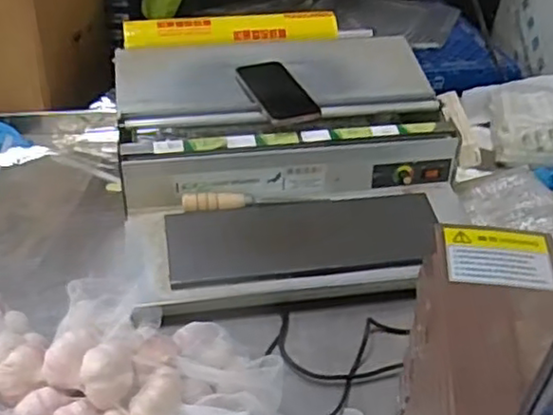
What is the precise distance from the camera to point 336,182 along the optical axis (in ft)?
3.13

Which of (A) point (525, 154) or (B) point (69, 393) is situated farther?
(A) point (525, 154)

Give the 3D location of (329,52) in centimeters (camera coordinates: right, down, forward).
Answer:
(8.5, -24.8, 106.6)

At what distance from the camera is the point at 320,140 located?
941 mm

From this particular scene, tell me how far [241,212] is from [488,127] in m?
0.54

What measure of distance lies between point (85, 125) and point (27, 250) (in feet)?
1.01

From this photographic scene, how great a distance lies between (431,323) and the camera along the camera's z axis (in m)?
0.49

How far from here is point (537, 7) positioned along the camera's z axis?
5.042 feet

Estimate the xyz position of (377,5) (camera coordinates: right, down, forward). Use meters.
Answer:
(0.244, -0.489, 1.612)

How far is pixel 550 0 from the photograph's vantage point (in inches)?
58.12

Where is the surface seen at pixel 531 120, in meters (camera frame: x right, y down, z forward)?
(0.420, -0.143, 1.089)

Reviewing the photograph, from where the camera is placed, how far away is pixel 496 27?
1.72 metres

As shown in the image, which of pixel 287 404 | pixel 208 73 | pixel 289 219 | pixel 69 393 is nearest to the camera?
pixel 69 393

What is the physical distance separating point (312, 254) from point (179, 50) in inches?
16.27

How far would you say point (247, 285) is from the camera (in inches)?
33.48

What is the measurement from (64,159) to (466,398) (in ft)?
2.70

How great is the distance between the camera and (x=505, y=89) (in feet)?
3.89

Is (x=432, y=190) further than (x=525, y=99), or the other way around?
(x=525, y=99)

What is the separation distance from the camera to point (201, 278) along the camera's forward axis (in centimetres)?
84.4

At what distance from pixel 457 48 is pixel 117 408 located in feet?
3.36

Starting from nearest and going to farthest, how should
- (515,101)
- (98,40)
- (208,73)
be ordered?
(208,73) → (515,101) → (98,40)

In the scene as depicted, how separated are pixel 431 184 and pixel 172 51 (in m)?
0.46

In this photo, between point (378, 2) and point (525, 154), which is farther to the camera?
point (378, 2)
